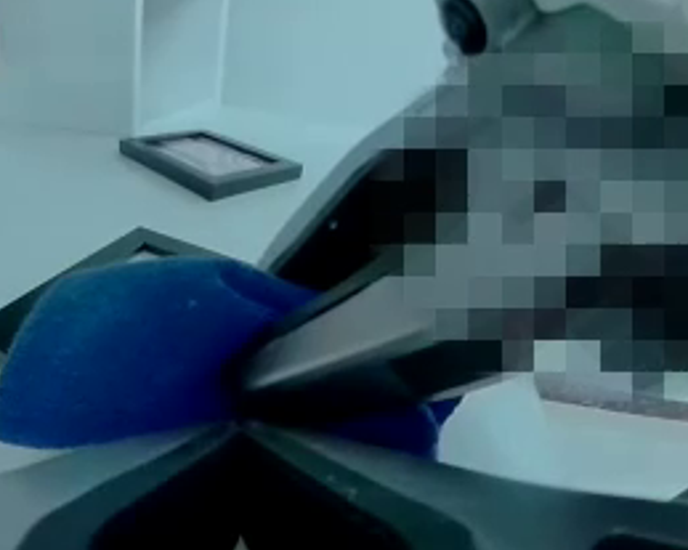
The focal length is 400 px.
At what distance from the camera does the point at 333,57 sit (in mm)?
663

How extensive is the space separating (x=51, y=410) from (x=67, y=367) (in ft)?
0.047

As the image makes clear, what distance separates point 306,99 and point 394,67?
6.70 inches

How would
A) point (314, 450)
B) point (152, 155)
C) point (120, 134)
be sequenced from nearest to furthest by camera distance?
point (314, 450), point (152, 155), point (120, 134)

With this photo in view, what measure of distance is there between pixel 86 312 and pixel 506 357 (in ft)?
0.403

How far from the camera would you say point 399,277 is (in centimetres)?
11.4

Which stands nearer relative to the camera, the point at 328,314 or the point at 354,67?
the point at 328,314

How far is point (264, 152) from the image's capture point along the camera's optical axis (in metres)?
0.387

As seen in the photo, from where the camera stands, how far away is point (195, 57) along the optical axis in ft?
1.897

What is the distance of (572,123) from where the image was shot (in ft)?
0.317

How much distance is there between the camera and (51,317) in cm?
9.5

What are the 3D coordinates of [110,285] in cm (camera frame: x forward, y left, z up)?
(10.9, 7.1, -0.5)

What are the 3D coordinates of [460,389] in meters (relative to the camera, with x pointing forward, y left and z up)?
(0.119, -0.035, -0.033)

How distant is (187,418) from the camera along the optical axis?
115 mm

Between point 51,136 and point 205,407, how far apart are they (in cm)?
42.0

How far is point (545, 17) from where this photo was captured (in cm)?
10.6

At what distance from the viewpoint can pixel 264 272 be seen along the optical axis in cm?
13.2

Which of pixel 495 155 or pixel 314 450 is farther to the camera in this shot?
pixel 495 155

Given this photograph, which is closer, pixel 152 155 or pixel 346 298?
pixel 346 298

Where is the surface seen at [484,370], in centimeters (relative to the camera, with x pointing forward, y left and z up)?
(11.4, -4.0, -2.7)

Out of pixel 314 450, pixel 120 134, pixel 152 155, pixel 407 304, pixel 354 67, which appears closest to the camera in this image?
pixel 314 450

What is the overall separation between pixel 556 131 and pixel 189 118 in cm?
53.3

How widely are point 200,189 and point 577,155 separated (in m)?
0.267
